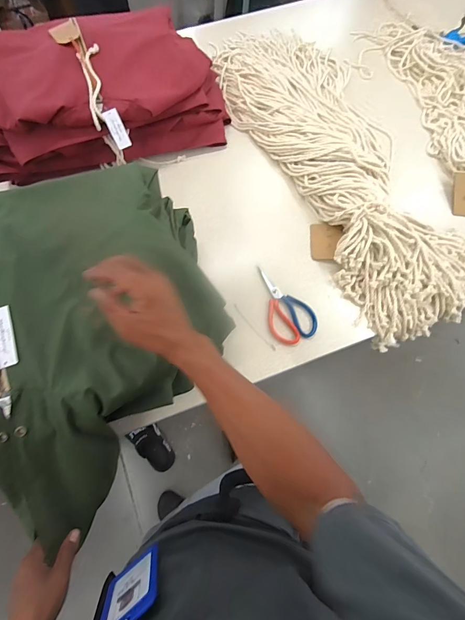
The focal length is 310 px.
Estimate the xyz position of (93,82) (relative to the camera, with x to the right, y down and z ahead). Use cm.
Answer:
(-31.2, -51.1, 63.6)

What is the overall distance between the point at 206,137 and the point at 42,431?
78.8 centimetres

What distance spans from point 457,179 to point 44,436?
1.057 m

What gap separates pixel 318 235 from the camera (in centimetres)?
77.1

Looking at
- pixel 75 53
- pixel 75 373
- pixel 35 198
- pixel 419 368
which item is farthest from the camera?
pixel 419 368

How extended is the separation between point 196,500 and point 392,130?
3.562ft

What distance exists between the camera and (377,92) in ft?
3.244

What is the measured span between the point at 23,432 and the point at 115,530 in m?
1.008

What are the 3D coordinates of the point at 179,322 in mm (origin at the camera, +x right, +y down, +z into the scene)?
(-64, 13, 356)

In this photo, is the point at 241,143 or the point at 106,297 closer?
the point at 106,297

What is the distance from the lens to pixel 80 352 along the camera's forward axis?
403 mm

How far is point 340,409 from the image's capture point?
158.4 cm

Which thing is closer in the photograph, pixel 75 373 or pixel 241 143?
pixel 75 373

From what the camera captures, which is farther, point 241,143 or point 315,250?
point 241,143

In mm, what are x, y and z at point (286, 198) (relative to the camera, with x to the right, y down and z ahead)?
(134, -293, 816)

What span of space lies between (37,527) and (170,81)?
90.4 cm

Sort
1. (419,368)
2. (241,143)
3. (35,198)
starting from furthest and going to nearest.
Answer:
(419,368), (241,143), (35,198)

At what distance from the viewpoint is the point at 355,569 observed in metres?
0.241

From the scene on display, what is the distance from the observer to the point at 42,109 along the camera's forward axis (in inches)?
23.36

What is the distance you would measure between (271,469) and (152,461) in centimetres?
106.2

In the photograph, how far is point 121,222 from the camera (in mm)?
451

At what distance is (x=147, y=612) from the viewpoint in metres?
0.293

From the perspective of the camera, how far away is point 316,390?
161.7 centimetres
